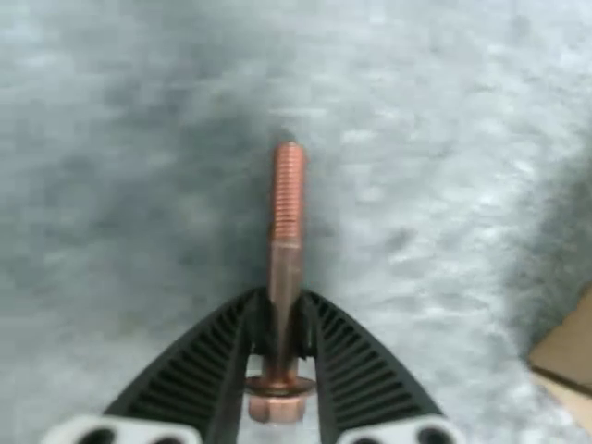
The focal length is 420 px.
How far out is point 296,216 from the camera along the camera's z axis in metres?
0.12

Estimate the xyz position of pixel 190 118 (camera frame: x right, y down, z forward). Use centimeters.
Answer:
(-3.7, -3.2, 13.0)

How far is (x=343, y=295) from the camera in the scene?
132mm

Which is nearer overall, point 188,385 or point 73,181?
point 188,385

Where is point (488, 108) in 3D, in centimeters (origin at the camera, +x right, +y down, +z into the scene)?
(6.2, -3.9, 14.3)

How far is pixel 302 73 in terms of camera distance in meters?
0.14

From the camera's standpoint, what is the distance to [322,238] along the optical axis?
132 mm

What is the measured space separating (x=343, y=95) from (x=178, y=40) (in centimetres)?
5.5

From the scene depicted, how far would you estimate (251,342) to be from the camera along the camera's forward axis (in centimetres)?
11.1

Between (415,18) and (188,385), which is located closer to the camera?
(188,385)

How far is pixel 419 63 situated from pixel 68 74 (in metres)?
0.11

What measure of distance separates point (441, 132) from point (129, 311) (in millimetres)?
114

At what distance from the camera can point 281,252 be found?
0.379ft

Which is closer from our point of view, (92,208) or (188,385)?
(188,385)

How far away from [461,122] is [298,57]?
5.9 centimetres

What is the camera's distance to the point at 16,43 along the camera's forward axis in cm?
12.5

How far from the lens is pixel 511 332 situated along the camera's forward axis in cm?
13.8

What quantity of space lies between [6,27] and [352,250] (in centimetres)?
12.6

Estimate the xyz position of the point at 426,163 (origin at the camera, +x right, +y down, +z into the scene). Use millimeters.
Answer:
(40, -20, 139)

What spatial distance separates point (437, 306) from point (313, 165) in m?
0.06

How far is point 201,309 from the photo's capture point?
0.414 ft
